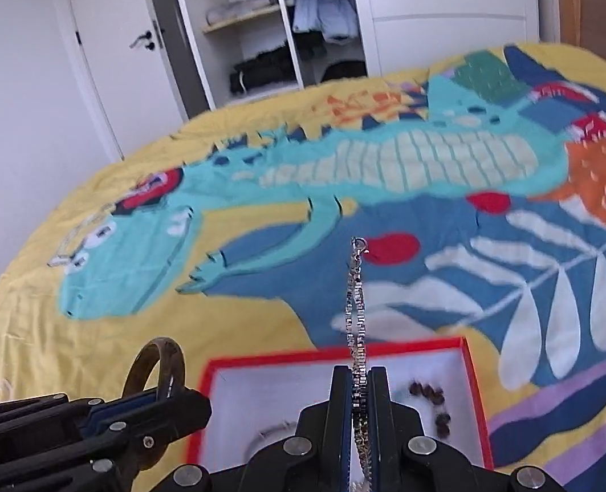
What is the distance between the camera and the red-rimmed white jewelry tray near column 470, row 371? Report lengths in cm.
21 cm
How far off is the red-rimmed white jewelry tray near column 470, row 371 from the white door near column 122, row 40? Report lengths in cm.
216 cm
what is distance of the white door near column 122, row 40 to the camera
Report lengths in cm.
154 cm
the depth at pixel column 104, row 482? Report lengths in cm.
7 cm
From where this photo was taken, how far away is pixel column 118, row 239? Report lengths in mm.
606 mm
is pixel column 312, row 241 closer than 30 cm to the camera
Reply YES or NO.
NO
